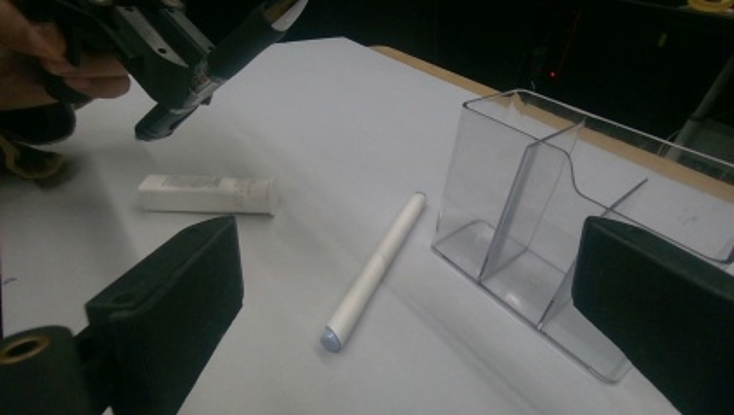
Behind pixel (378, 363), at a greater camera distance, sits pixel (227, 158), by 14.2 cm.
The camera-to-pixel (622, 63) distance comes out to 165.2 cm.
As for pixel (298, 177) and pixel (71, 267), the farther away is pixel (298, 177).
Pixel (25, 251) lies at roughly 21.8 cm from the camera.
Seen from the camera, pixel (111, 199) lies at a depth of 26.4 cm.
